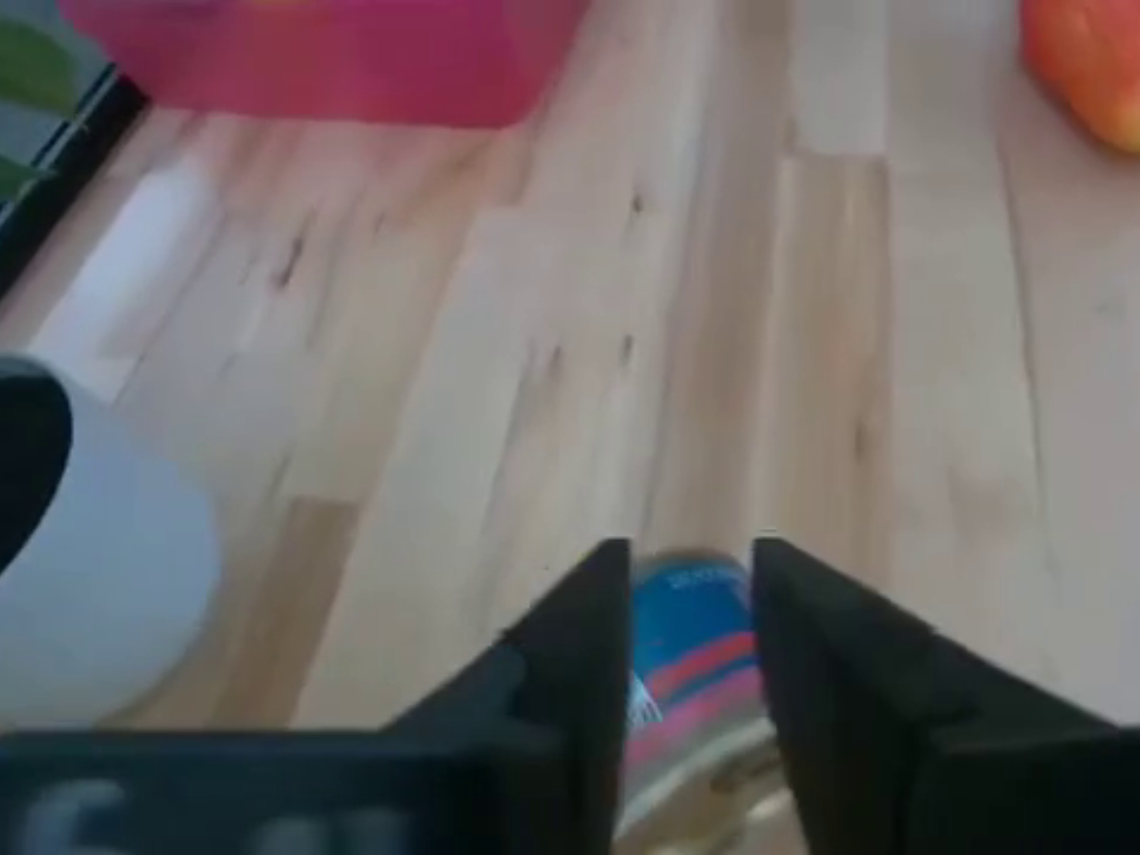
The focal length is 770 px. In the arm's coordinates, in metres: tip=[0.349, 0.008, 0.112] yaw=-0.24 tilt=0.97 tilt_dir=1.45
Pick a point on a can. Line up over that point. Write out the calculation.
Can: pixel (701, 787)
Where the gripper would land: (727, 671)
Error right in the picture: about -0.007 m
Error up in the picture: about -0.019 m
Picture right, in the arm's axes = (cos(yaw), sin(yaw)) = (cos(-0.24), sin(-0.24)) = (0.971, -0.238)
Picture up, in the arm's axes = (-sin(yaw), cos(yaw)) = (0.238, 0.971)
Move = error right * picture right + error up * picture up = -0.007 * (0.971, -0.238) + (-0.019) * (0.238, 0.971) = (-0.011, -0.017) m
Goal = tip + move = (0.349, 0.008) + (-0.011, -0.017) = (0.338, -0.009) m
Distance to move = sqrt((-0.011)^2 + (-0.017)^2) = 0.02025 m
Lined up before the move (within 0.02 m)? 0.02025 >= 0.02, so no
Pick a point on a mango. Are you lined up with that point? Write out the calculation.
Mango: pixel (1134, 60)
Where the gripper would land: (727, 671)
Error right in the picture: about 0.156 m
Error up in the picture: about 0.211 m
Picture right, in the arm's axes = (cos(yaw), sin(yaw)) = (cos(-0.24), sin(-0.24)) = (0.971, -0.238)
Picture up, in the arm's axes = (-sin(yaw), cos(yaw)) = (0.238, 0.971)
Move = error right * picture right + error up * picture up = 0.156 * (0.971, -0.238) + 0.211 * (0.238, 0.971) = (0.202, 0.168) m
Goal = tip + move = (0.349, 0.008) + (0.202, 0.168) = (0.551, 0.176) m
Distance to move = sqrt(0.202^2 + 0.168^2) = 0.263 m
Lined up (within 0.02 m)? 0.263 >= 0.02, so no
